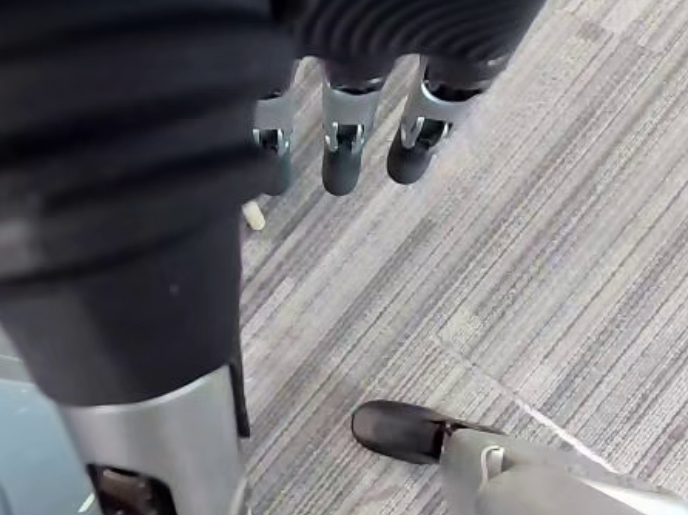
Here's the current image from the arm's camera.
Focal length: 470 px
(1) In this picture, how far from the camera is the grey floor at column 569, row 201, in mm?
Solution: 674 millimetres
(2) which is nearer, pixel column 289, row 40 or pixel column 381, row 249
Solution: pixel column 289, row 40
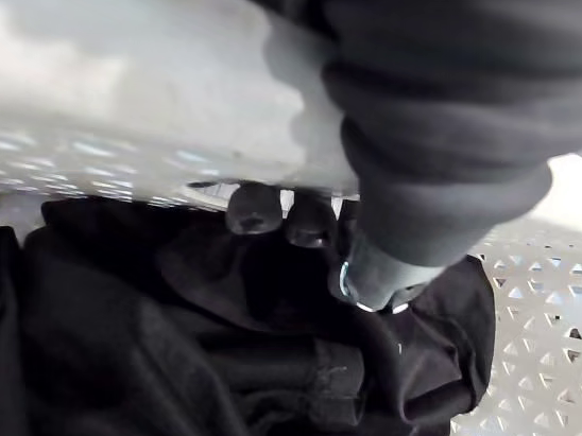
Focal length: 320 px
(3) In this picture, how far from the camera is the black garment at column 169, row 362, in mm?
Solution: 118 millimetres
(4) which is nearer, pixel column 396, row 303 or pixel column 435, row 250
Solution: pixel column 435, row 250
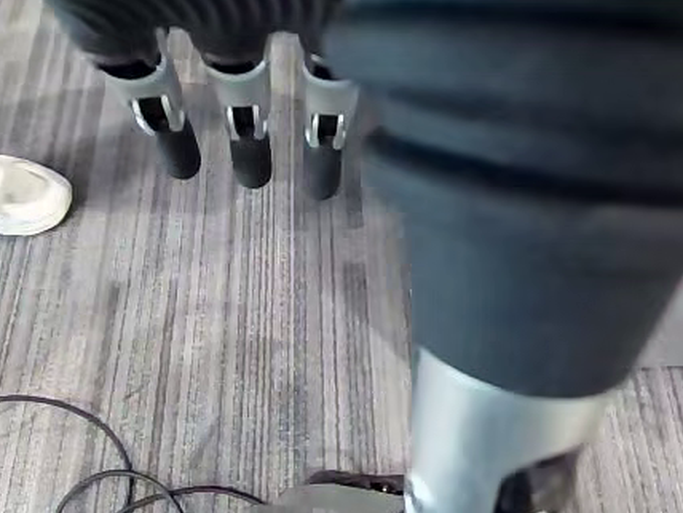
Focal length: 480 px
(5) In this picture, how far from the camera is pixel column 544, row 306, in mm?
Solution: 86 millimetres
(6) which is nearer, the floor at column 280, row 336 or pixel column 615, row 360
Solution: pixel column 615, row 360
